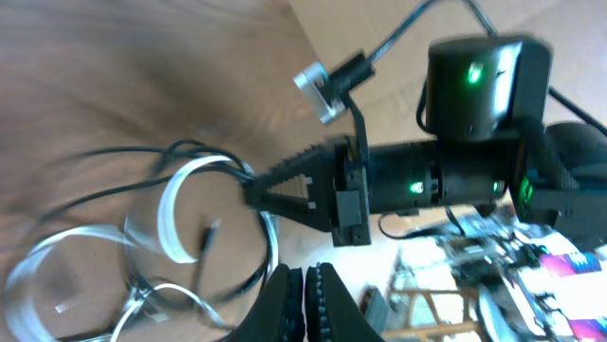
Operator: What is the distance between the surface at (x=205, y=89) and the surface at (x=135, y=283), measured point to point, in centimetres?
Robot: 30.0
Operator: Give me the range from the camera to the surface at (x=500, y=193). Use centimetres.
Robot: 22.3
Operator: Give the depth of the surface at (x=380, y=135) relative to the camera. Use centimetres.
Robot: 89.5
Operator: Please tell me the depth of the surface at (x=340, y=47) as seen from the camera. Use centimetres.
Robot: 84.6
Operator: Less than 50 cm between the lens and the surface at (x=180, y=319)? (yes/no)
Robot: yes
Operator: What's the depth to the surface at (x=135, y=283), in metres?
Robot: 0.313
